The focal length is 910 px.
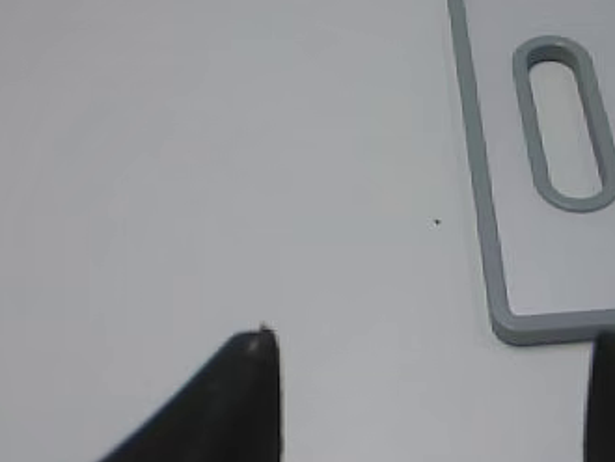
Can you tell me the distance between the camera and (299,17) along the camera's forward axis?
0.500 metres

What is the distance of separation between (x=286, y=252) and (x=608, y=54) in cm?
19.2

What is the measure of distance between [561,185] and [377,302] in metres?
0.100

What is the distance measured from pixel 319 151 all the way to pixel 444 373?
131 mm

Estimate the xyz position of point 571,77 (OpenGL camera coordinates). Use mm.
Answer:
(132, 77, -443)

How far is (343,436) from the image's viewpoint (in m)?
0.358

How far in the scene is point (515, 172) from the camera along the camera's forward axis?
1.348ft

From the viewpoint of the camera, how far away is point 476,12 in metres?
0.477

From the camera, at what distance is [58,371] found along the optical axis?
0.393 metres

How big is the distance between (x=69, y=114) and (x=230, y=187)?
3.97 inches

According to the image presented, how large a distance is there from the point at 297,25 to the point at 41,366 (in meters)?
0.219

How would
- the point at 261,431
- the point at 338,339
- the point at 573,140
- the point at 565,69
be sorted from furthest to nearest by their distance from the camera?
the point at 565,69, the point at 573,140, the point at 338,339, the point at 261,431

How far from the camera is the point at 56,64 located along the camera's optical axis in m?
0.502

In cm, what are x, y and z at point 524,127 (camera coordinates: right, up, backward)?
(10.3, 4.9, -42.5)

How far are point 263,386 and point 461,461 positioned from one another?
0.833 ft

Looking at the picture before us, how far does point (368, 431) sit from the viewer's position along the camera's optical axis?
14.09 inches

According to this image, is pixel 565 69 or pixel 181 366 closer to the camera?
pixel 181 366

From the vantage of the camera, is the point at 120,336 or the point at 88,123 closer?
the point at 120,336

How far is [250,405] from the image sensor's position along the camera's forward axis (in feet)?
0.341

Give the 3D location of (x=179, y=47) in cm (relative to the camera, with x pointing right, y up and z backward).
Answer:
(-6.8, 9.9, -49.8)

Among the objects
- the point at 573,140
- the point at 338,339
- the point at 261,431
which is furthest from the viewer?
the point at 573,140

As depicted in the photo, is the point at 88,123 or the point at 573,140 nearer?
the point at 573,140

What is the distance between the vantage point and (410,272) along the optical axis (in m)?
0.395
